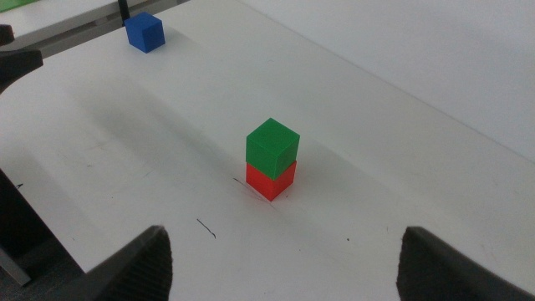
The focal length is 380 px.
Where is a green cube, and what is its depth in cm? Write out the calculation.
Position in the image: (272, 140)
Edge pixels: (250, 133), (291, 161)
Size in the image = √((291 − 250)² + (161 − 133)²) = 50 px
True size ≈ 6.7 cm
Depth = focal length × true size ÷ size in the image = 380 × 6.7 ÷ 50 = 50.9 cm
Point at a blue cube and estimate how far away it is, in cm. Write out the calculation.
Position in the image: (144, 24)
Edge pixels: (128, 36), (162, 28)
Size in the image = √((162 − 128)² + (36 − 28)²) = 35 px
True size ≈ 6.7 cm
Depth = focal length × true size ÷ size in the image = 380 × 6.7 ÷ 35 = 72.7 cm
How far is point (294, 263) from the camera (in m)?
0.473
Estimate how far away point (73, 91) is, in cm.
66.2
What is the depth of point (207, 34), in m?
0.809
